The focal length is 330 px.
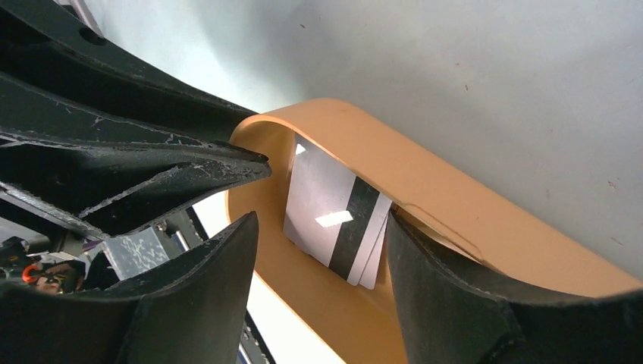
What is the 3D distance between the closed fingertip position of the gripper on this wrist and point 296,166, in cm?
3.3

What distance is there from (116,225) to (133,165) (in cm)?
3.8

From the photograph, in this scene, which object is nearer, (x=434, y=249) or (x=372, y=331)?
(x=434, y=249)

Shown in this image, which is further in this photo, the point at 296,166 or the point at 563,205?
the point at 296,166

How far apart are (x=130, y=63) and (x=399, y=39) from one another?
0.11 metres

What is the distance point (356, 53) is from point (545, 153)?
8.0cm

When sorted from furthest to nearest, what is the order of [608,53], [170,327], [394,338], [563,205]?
[394,338] > [563,205] > [608,53] > [170,327]

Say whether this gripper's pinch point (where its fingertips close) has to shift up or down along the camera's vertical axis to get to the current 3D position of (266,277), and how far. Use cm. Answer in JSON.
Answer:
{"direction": "down", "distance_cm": 3.3}

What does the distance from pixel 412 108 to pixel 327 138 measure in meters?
0.04

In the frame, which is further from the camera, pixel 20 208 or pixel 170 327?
pixel 20 208

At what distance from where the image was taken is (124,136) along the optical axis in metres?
0.12

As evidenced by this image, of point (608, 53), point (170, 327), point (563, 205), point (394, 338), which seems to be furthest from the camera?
point (394, 338)

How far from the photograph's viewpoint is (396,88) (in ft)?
0.43

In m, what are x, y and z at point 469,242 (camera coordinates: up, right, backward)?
(-0.017, 0.040, -0.091)

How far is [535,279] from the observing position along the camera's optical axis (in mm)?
85

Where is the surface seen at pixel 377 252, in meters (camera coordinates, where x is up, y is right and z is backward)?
(-0.034, 0.026, -0.157)

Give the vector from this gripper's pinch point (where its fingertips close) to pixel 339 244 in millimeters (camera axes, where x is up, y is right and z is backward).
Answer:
(-15, 9, -20)

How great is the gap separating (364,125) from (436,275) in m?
0.06

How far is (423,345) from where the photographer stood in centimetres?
9.4

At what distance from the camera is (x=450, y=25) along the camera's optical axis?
109 millimetres

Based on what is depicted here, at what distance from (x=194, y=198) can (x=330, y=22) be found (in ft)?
0.33

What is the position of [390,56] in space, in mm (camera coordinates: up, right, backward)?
(49, 26, -126)

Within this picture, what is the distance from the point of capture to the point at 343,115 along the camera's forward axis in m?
0.13

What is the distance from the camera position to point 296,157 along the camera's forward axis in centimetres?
16.5

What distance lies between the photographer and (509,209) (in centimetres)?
10.6

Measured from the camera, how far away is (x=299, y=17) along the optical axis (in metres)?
0.15

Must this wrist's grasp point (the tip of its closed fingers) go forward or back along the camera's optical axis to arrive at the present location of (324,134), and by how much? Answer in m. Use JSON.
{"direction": "back", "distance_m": 0.034}
